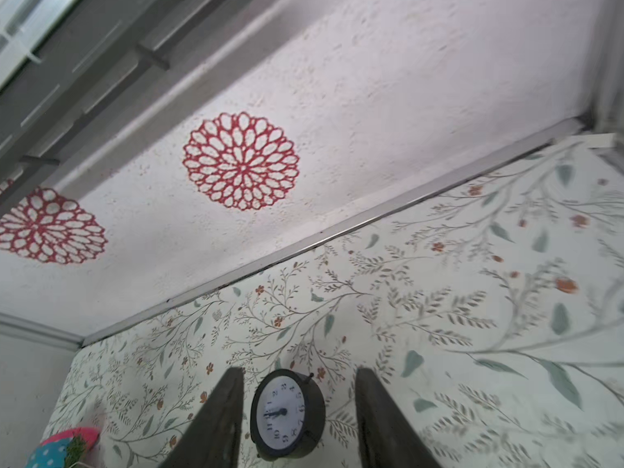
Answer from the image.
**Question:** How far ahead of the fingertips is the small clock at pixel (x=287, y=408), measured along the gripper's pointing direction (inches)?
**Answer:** Approximately 5.8 inches

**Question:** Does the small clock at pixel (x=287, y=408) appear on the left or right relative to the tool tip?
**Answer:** Left

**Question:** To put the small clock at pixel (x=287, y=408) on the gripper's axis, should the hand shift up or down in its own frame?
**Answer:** Down

